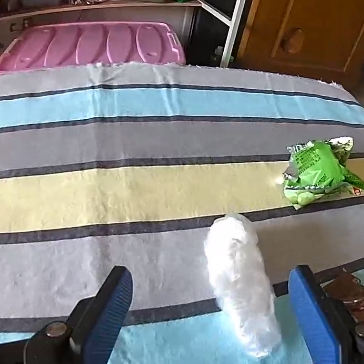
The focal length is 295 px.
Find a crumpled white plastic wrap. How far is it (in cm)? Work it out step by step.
Location: (244, 281)
Edge pixels: (214, 295), (268, 278)
Size in the image = √((268 − 214)² + (295 − 278)²) = 57 px
Actual size ≈ 2.7 cm
Distance from the camera = focal length × actual size / size in the image = 295 × 2.7 / 57 = 14.0 cm
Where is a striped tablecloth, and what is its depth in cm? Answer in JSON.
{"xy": [22, 200], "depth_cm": 15.6}
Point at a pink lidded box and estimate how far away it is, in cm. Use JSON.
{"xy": [90, 45], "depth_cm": 70.0}
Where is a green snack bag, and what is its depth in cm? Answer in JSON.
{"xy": [319, 171], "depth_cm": 18.8}
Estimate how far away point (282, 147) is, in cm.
24.1
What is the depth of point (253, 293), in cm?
12.7
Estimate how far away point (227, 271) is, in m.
0.132
